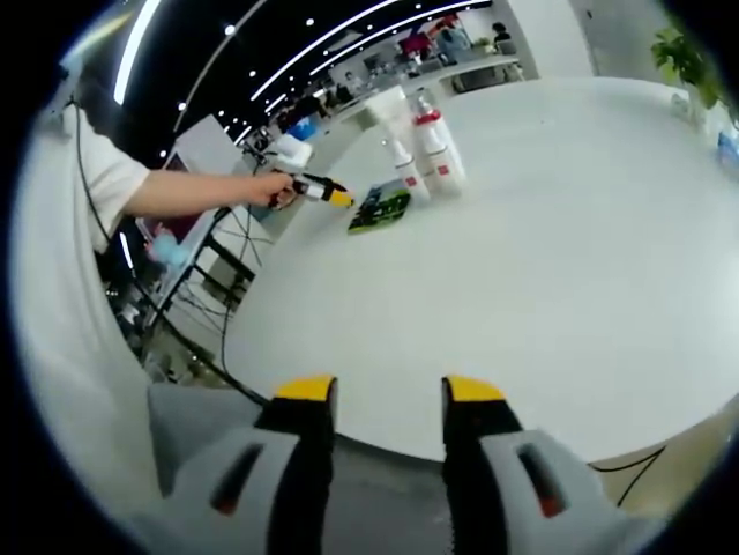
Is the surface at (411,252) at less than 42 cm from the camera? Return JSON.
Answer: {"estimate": true}
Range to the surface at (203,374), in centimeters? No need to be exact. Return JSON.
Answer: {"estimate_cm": 192}
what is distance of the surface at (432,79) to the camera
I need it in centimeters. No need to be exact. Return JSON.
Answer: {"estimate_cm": 173}
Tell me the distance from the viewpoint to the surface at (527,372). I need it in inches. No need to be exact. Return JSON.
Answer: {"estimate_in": 6}
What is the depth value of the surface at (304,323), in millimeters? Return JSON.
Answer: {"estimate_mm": 338}
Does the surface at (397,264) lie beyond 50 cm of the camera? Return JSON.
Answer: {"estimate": false}
